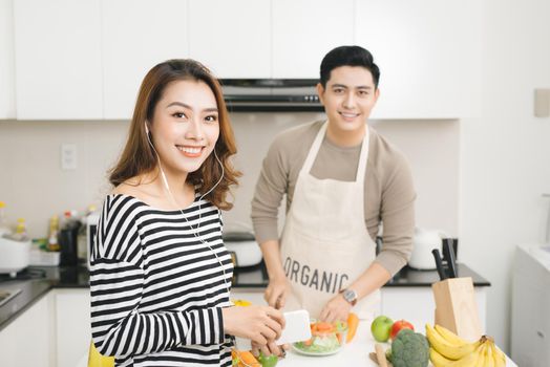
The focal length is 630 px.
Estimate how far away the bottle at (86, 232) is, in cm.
292.4
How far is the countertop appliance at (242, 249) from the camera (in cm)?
280.1
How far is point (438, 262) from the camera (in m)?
1.62
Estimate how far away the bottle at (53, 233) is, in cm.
298.0
